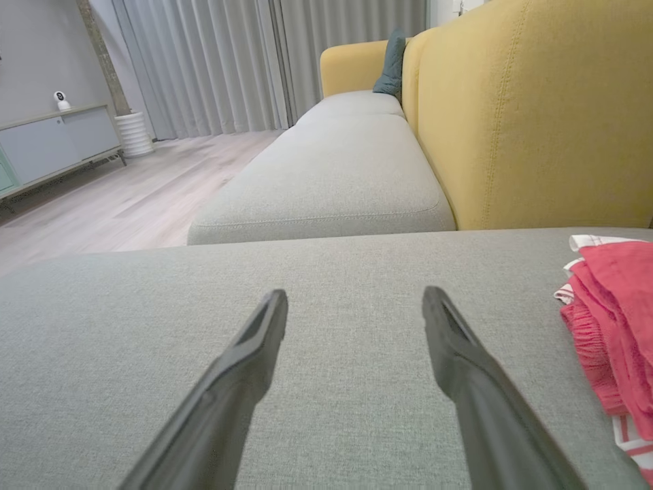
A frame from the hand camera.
what is distance of the spot at x=13, y=419 to the camera
26.6 cm
What distance separates the spot at x=166, y=76 from the camera?
376.4 cm
Determine whether the spot at x=234, y=105 is positioned at a distance of less than 170 cm from the camera.
nope
distance from camera to the spot at x=349, y=405?
22.7 cm
Give the depth of the spot at x=49, y=448 relative to the camera.
23.9 cm
At what distance from the camera does the spot at x=471, y=354 appear?
7.6 cm
At what distance from the camera does the spot at x=78, y=132 appear?
259.7 cm
